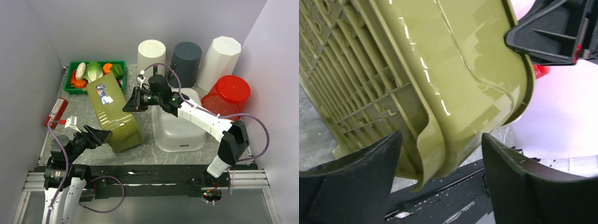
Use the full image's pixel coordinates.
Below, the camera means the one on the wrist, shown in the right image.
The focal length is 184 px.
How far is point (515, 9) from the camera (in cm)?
66.6
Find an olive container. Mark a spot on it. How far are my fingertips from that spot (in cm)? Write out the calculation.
Where the fingertips would meet: at (440, 134), depth ≈ 14.9 cm
Olive container: at (458, 70), depth ≈ 13.2 cm
Forward = object depth - fingertip depth = 13.2 - 14.9 = -1.7 cm
Right of the fingertips ≈ 1.4 cm
Down from the fingertips ≈ -4.9 cm
Total distance = sqrt(forward^2 + right^2 + down^2) = sqrt((-1.7)^2 + 1.4^2 + (-4.9)^2) = 5.4 cm
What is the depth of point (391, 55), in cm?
11.7
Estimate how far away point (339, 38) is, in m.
0.155
